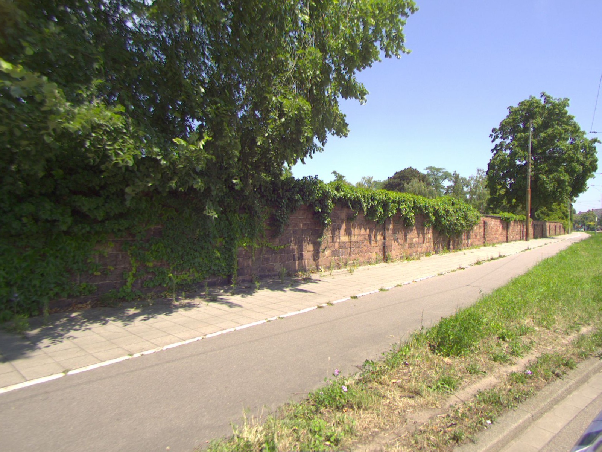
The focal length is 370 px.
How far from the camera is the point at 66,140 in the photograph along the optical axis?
422cm

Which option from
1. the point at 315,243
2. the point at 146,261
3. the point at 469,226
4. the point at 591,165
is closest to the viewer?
the point at 146,261

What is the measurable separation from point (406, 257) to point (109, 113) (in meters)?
12.1

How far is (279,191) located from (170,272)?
3.03m

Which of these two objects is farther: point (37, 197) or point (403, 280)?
point (403, 280)

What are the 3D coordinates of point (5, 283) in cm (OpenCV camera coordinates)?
(-380, 70, 499)

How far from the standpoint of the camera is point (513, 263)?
13.6m

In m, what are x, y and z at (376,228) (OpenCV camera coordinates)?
(2.59, 0.07, 12.78)

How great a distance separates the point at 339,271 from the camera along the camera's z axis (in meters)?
10.4

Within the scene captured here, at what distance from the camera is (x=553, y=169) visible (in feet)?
130

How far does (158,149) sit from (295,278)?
4766 mm

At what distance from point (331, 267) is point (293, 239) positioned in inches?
57.6

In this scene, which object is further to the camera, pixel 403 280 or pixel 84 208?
pixel 403 280

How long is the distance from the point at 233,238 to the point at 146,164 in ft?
8.66

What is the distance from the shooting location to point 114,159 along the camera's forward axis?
4.43 metres

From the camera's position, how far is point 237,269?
8.00 m

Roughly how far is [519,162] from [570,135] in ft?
29.3

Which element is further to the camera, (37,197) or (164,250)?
(164,250)

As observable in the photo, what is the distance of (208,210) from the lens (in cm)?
735

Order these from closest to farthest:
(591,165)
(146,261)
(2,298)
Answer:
(2,298) → (146,261) → (591,165)

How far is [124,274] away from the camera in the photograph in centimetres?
630

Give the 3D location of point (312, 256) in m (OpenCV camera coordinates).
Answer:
(0.33, 0.80, 10.15)

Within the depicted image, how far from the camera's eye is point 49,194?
5.39m
